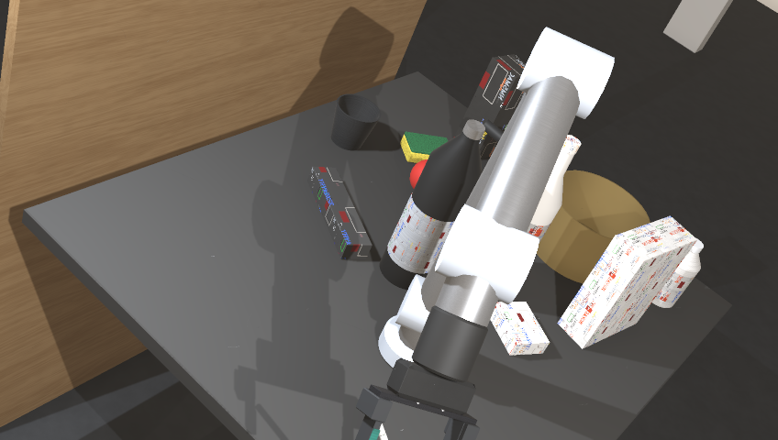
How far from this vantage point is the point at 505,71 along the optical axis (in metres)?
1.838

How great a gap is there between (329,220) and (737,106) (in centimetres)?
326.5

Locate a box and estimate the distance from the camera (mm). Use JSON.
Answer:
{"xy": [626, 280], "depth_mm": 1516}

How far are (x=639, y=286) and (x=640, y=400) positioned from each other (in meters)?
0.187

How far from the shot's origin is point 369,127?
1782mm

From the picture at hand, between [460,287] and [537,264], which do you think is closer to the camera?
[460,287]

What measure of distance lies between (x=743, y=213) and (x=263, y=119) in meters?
2.342

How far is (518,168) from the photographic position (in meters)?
1.008

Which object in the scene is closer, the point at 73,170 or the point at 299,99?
the point at 73,170

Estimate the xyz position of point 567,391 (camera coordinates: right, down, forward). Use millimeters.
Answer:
(285, 275, 1516)

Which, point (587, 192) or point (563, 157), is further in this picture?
point (587, 192)

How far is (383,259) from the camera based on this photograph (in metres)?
1.577

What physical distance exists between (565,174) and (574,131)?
6.103 feet

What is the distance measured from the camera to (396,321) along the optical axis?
4.538ft

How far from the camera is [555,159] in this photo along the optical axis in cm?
103.6

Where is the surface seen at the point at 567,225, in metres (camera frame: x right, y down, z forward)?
(0.320, 0.011, 1.703)

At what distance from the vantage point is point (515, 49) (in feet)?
13.089

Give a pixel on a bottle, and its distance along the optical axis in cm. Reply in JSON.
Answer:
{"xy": [433, 206], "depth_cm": 146.2}

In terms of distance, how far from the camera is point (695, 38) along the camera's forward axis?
4.642 metres
